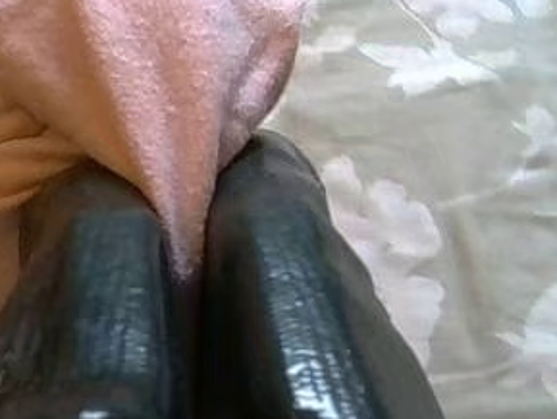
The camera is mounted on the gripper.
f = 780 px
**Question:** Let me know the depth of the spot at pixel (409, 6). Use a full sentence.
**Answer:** In camera coordinates, the spot at pixel (409, 6) has a depth of 42.1 cm.

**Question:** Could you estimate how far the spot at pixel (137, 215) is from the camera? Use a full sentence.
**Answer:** The spot at pixel (137, 215) lies at roughly 6.9 cm from the camera.

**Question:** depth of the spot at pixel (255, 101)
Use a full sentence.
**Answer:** The camera sees the spot at pixel (255, 101) at a depth of 8.7 cm.

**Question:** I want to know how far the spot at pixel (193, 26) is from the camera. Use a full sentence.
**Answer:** The spot at pixel (193, 26) is at a depth of 7.9 cm.

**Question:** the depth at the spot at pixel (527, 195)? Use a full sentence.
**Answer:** The z-distance from the camera to the spot at pixel (527, 195) is 36.6 cm.

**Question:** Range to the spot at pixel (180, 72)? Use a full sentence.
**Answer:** From where the picture was taken, the spot at pixel (180, 72) is about 7.8 cm away.

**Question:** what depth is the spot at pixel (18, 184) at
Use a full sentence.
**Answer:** Seen from the camera, the spot at pixel (18, 184) lies at a depth of 8.8 cm.

